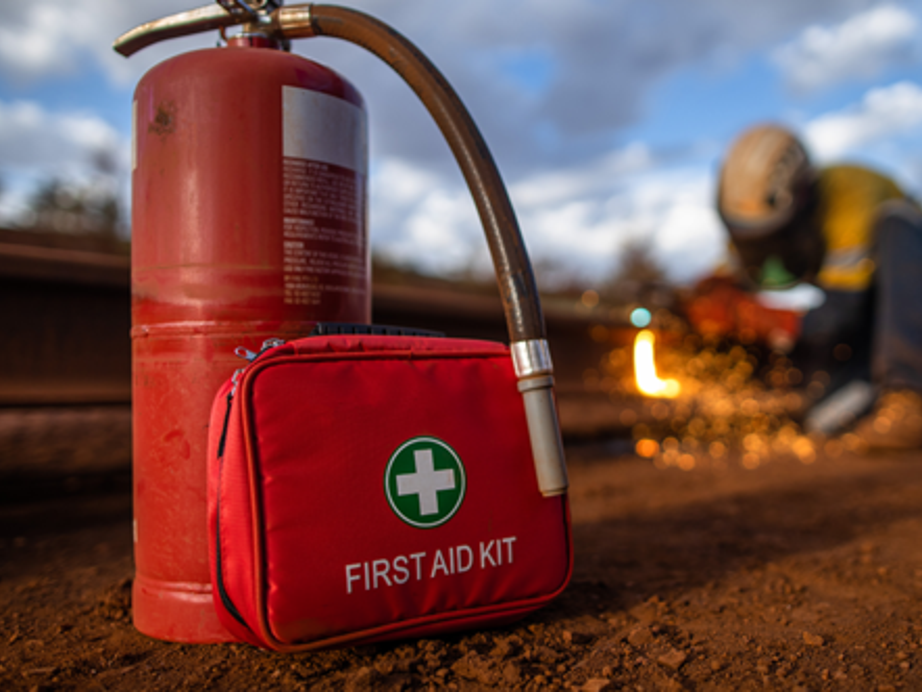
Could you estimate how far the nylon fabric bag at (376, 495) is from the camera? About 0.620 m.
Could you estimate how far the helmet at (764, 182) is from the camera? About 1.709 m.
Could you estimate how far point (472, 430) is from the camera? About 0.658 m.
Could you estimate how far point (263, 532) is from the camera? About 0.594 m.
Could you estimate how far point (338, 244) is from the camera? About 0.696 m.
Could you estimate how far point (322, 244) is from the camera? About 0.687 m.
